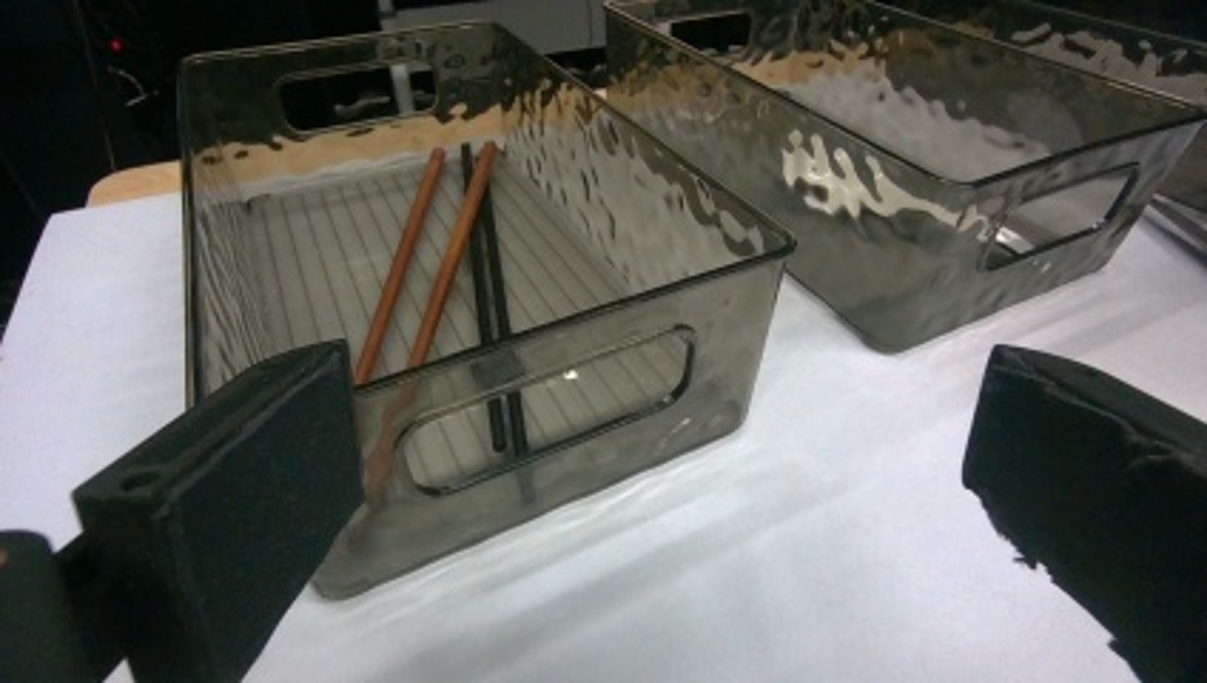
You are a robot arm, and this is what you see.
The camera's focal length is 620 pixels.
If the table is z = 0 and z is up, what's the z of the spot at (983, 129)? ~3.5 centimeters
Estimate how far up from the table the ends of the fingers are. ~9.0 centimeters
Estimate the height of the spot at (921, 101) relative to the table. ~3.6 centimeters
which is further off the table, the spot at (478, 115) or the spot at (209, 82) the spot at (209, 82)
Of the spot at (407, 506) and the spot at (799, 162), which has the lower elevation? the spot at (407, 506)
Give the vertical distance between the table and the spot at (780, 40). ~4.0 centimeters
